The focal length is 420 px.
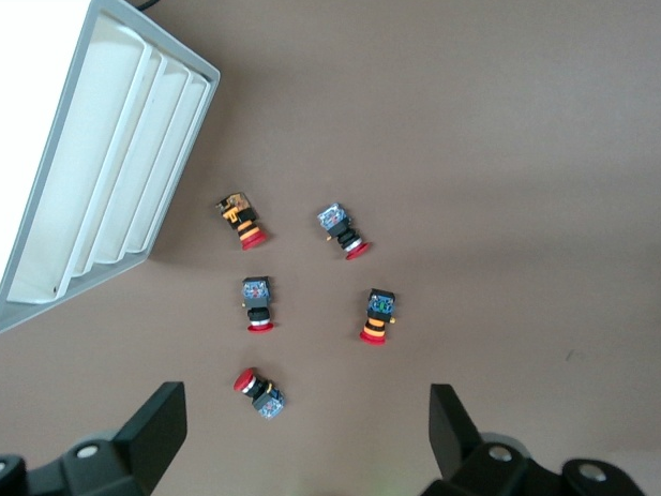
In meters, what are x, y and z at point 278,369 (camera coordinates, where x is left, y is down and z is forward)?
(0.081, 0.188, 0.643)

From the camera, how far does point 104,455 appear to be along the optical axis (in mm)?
103

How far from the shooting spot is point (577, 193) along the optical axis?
0.578 meters

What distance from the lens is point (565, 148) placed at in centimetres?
56.6

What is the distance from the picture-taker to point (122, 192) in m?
0.465

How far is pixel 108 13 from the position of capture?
29.9 cm

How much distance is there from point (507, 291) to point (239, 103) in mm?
468

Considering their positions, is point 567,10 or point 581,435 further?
point 581,435

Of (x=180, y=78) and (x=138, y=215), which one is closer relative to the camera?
(x=180, y=78)

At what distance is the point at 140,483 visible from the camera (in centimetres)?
11.9

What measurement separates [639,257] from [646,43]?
289mm

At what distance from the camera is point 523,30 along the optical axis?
53.8cm

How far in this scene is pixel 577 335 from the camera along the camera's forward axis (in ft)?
2.032

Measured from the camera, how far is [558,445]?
2.154 ft

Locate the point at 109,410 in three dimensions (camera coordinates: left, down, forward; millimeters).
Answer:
(357, 263, 666)

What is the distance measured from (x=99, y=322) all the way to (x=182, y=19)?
1.496 ft

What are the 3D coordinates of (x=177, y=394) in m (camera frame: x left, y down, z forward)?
(0.054, 0.051, 0.145)

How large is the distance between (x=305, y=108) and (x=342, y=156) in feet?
0.267

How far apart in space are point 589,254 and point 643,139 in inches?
6.67

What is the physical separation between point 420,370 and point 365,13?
51.2 centimetres

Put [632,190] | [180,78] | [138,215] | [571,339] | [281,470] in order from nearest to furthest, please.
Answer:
[180,78]
[138,215]
[632,190]
[571,339]
[281,470]

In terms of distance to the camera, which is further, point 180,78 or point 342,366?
point 342,366

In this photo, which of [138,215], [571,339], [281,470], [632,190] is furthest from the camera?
[281,470]
